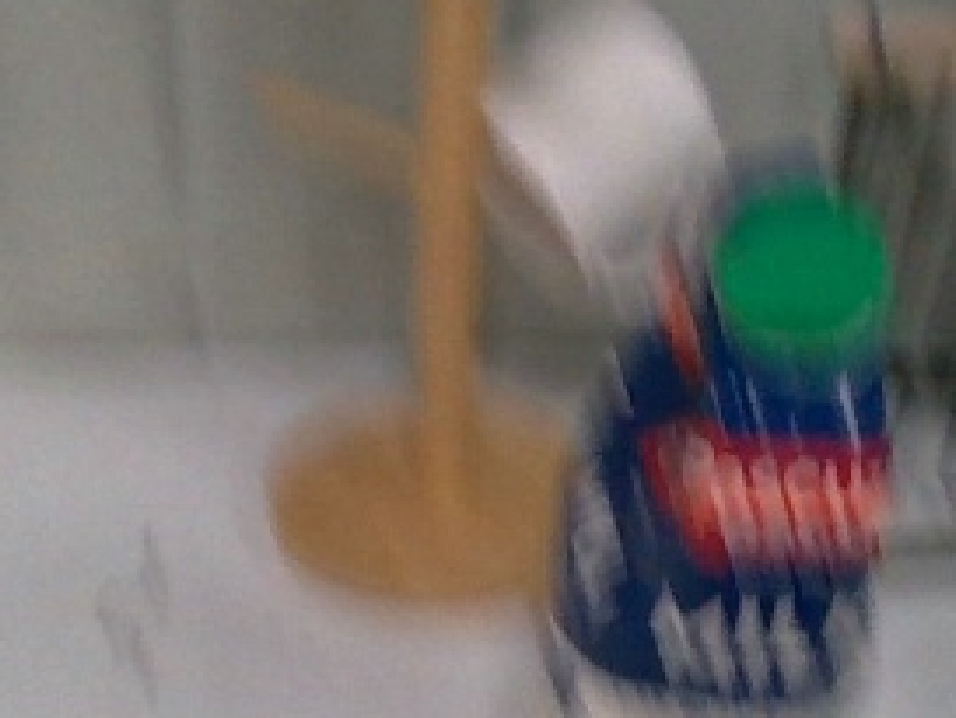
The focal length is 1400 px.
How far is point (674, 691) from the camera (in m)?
0.288
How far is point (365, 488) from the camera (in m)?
0.512
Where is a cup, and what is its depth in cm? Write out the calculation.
Pixel: (600, 173)
Edges: (509, 252), (695, 66)
Span in the image = √((695 − 509)² + (252 − 66)²) = 263 px
True span ≈ 8.6 cm
Distance from the camera = focal length × true span / span in the image = 1400 × 8.6 / 263 = 45.8 cm
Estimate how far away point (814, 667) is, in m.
0.282
